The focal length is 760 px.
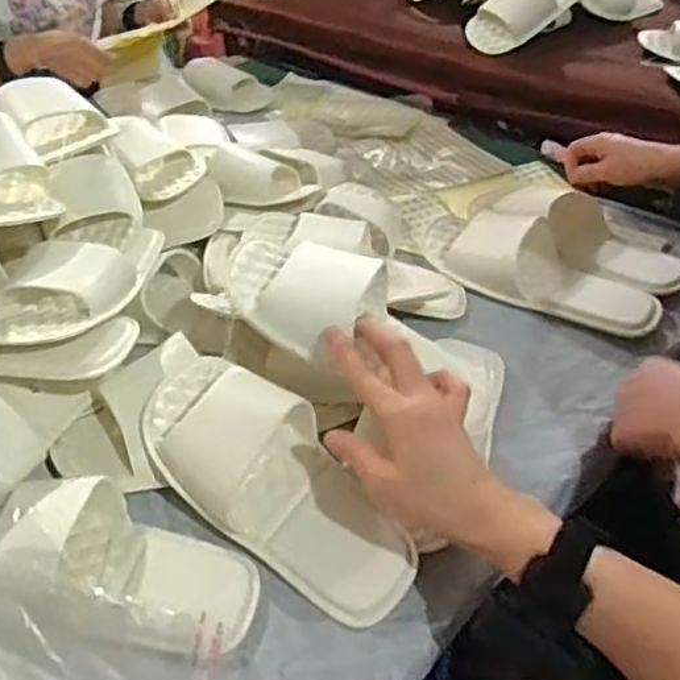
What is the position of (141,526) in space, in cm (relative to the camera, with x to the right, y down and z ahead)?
(-14.6, 13.3, 56.7)

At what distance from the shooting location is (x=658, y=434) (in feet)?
1.90

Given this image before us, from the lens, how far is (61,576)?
49.2cm

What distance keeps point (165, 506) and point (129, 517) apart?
28 millimetres

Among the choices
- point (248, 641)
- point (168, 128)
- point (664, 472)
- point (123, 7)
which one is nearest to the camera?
point (248, 641)

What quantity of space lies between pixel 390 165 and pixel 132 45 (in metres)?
0.47

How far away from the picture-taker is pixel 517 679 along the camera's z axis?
733 millimetres

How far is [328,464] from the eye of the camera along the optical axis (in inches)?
22.30

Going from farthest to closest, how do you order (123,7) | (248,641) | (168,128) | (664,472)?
(123,7)
(168,128)
(664,472)
(248,641)

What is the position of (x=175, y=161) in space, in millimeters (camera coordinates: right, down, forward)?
(-185, -202, 825)

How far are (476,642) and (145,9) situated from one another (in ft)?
3.57

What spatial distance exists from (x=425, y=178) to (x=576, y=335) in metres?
0.33

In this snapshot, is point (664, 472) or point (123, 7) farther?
point (123, 7)

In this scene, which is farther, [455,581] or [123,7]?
[123,7]

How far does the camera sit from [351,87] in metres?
1.15

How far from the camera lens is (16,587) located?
495mm

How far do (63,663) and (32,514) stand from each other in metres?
0.10

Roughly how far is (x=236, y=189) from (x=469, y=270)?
25.9cm

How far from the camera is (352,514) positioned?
0.55m

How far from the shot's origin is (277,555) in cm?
54.4

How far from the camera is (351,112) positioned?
1.07 meters

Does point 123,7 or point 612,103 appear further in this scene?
point 123,7

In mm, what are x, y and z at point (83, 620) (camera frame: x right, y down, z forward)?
(-164, 175, 498)
